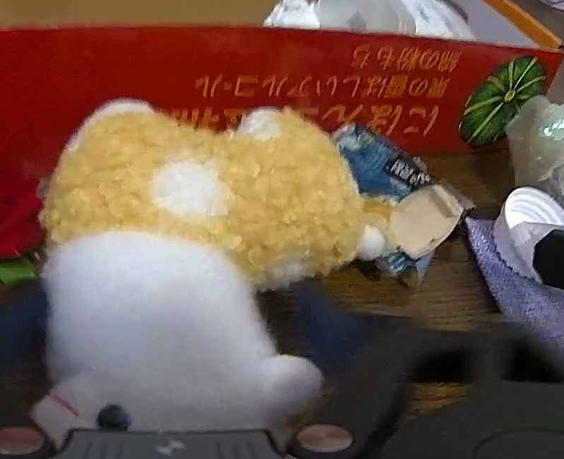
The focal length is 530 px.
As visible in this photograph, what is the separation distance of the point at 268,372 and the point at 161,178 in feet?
0.184

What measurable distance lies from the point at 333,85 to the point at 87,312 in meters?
0.144

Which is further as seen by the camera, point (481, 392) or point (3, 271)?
point (3, 271)

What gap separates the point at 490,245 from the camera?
22.6 centimetres

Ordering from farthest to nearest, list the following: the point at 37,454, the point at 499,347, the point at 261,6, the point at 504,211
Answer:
the point at 261,6, the point at 504,211, the point at 499,347, the point at 37,454

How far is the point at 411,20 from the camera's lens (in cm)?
21.2

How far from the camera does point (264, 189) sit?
5.77 inches

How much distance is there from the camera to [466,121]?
261 mm

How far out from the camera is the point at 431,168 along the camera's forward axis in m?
0.265

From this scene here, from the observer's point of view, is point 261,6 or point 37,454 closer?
point 37,454

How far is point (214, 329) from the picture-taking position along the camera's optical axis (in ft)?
0.370

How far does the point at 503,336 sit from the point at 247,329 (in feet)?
0.182

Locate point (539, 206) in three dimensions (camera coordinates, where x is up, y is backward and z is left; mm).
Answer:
(7, -225, -120)

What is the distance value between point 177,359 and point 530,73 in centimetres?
23.6

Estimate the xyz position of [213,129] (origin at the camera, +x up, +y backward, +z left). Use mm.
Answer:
(40, -209, 27)

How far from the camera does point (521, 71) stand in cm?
24.7

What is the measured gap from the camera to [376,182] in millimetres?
213

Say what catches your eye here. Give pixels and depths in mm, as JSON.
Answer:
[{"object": "red cardboard box", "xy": [175, 97], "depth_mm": 190}]
